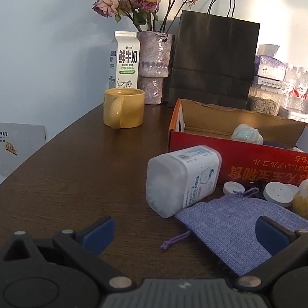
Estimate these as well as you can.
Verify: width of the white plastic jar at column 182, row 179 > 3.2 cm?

Yes.

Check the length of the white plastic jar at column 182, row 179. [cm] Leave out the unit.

8.8

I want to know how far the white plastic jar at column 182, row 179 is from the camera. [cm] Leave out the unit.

21.6

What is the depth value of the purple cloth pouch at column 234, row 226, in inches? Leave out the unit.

8.0

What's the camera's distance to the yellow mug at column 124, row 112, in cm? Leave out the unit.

44.4

